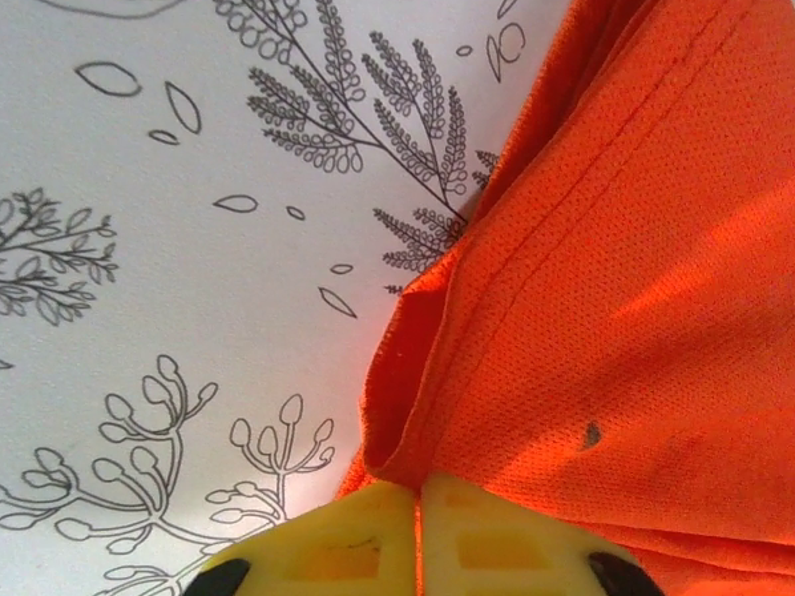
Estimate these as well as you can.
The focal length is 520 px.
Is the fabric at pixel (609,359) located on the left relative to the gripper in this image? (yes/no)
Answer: No
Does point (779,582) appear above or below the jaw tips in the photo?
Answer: Below
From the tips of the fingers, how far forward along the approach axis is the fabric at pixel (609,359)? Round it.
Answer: Roughly 3 centimetres
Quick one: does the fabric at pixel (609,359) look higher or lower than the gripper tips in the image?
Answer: Higher
